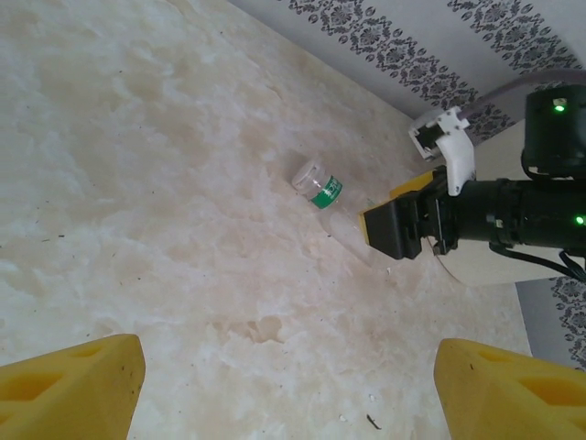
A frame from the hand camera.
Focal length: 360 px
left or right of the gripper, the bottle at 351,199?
right
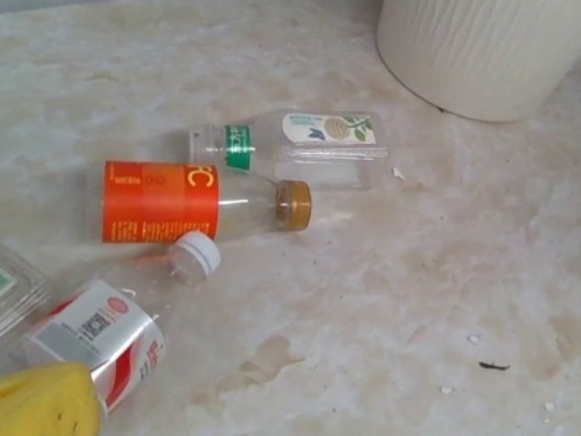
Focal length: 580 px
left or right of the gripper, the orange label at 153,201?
left
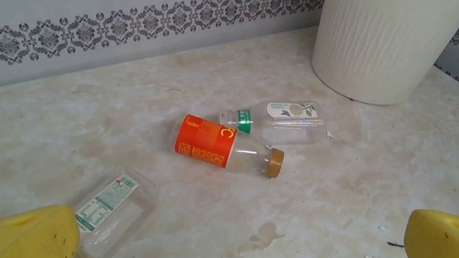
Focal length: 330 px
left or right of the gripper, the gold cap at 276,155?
right
